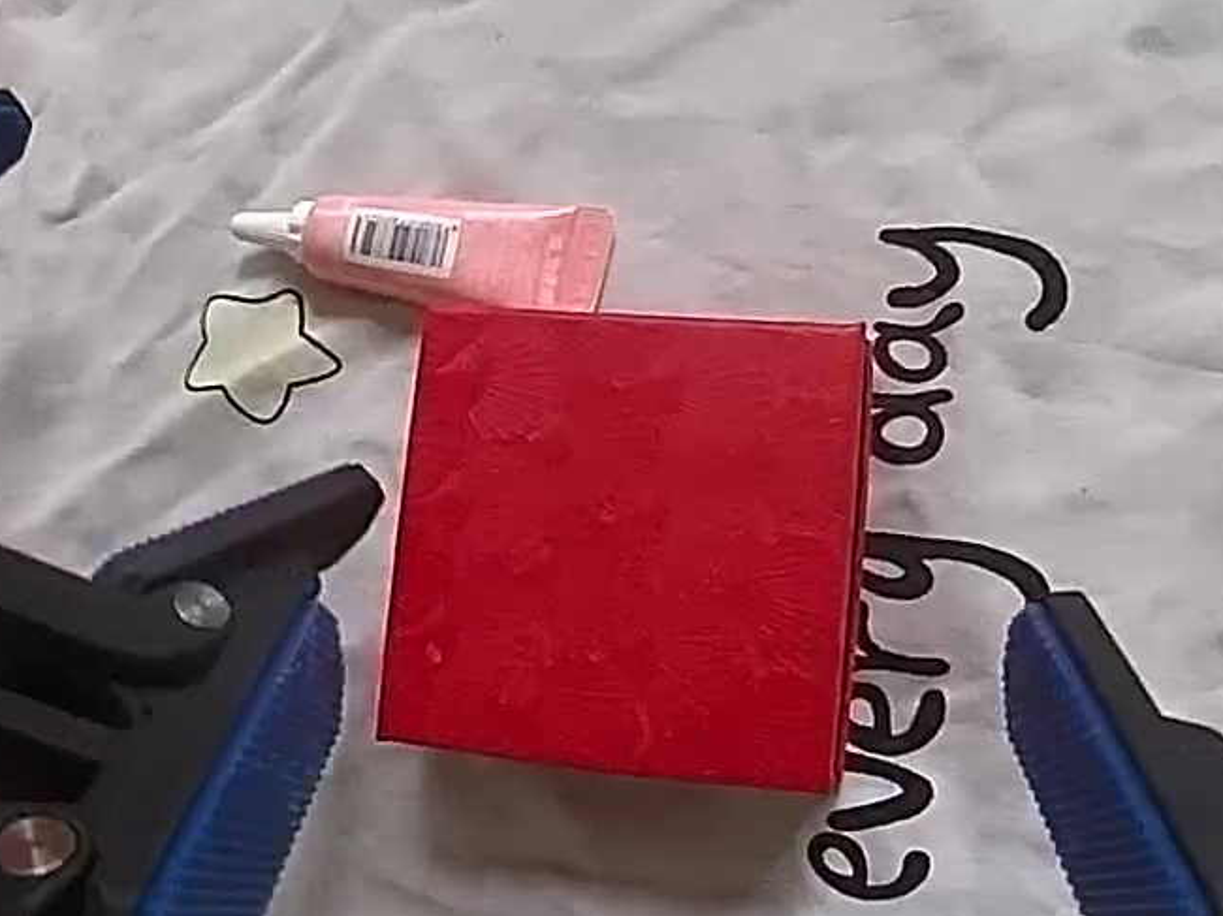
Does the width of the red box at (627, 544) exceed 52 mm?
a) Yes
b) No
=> a
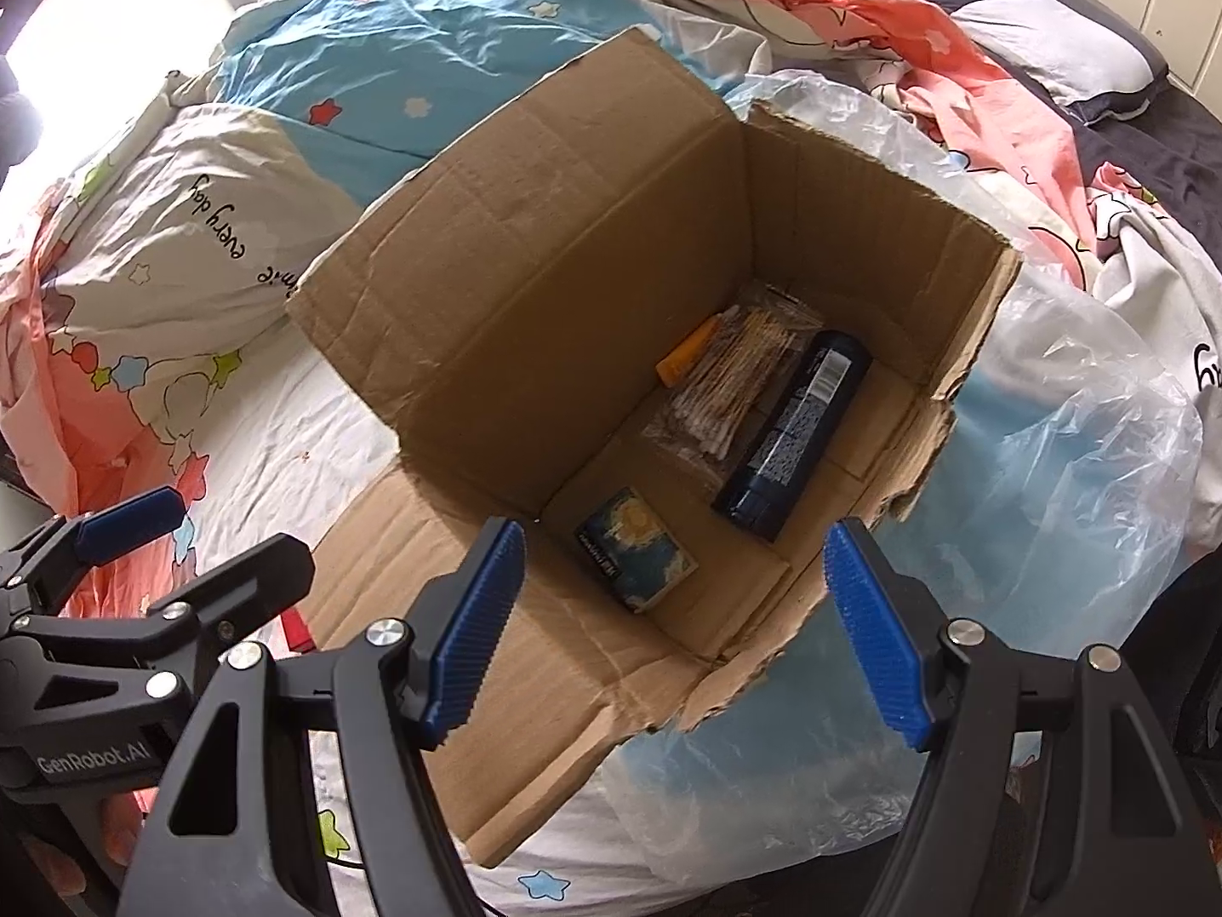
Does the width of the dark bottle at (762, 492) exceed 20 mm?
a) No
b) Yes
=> b
